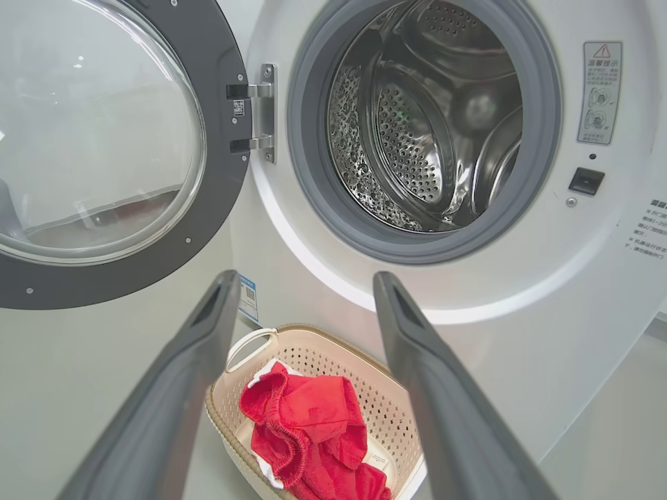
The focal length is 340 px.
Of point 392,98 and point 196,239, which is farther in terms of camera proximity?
point 392,98

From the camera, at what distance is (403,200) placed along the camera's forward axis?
28.72 inches

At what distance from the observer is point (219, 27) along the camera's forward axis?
0.365 meters

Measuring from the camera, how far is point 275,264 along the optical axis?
0.551 m

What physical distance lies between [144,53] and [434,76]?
1.660 feet

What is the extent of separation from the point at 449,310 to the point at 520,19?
28.9 cm

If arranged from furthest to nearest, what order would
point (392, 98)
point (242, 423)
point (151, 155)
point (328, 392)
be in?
point (392, 98)
point (242, 423)
point (328, 392)
point (151, 155)

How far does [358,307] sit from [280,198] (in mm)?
197

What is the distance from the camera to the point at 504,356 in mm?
383

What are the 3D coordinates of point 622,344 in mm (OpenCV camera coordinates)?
(249, 81, 316)

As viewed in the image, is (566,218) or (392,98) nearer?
(566,218)

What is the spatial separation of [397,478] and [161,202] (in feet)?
1.488

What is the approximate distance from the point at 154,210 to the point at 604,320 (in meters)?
0.439

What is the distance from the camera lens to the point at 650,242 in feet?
0.909

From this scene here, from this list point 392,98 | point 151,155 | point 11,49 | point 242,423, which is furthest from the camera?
point 392,98

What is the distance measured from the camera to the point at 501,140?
0.606 meters

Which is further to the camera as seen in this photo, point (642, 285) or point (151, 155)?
point (151, 155)

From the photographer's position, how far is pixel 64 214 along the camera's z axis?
29.1cm

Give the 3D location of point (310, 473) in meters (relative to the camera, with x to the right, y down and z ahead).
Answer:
(-0.024, 0.243, 0.368)

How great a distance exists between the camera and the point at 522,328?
36.0 cm

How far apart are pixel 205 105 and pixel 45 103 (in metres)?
0.163

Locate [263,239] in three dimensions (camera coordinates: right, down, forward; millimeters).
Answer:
(-113, -17, 544)

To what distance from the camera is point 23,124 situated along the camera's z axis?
25.4 cm
